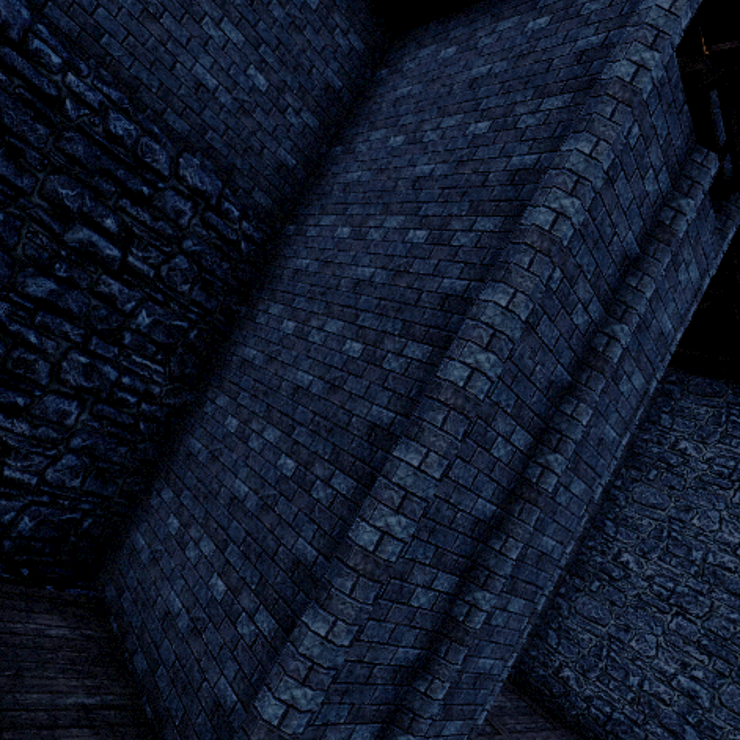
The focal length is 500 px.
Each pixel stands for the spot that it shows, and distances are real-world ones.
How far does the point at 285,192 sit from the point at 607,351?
18.6 feet

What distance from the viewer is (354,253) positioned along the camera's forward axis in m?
6.63

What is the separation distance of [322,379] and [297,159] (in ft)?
14.3

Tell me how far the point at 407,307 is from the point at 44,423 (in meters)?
4.76

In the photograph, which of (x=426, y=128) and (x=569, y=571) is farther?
(x=569, y=571)

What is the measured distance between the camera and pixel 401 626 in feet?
13.8

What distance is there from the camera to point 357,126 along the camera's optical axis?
831cm

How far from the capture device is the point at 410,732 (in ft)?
14.5

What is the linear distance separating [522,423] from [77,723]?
505cm

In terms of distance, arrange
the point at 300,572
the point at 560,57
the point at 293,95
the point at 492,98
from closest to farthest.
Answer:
the point at 300,572, the point at 560,57, the point at 492,98, the point at 293,95

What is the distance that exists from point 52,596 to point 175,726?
2.62 meters

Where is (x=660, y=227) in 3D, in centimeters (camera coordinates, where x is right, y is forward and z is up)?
(298, 522, 144)

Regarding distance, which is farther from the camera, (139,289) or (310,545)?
(139,289)

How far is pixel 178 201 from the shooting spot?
279 inches

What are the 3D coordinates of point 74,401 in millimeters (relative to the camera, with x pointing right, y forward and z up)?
(-3812, 6570, -429)

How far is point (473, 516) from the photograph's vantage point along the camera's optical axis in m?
4.47

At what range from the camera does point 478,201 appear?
5.50m

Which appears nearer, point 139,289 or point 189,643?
point 189,643

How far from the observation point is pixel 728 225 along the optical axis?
6435mm

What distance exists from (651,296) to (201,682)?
5998 millimetres

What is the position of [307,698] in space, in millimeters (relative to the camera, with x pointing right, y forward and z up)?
(-483, 3682, -2534)

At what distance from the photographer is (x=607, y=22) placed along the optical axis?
5.51 meters

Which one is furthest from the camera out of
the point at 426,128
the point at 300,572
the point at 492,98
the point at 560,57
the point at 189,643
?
the point at 426,128
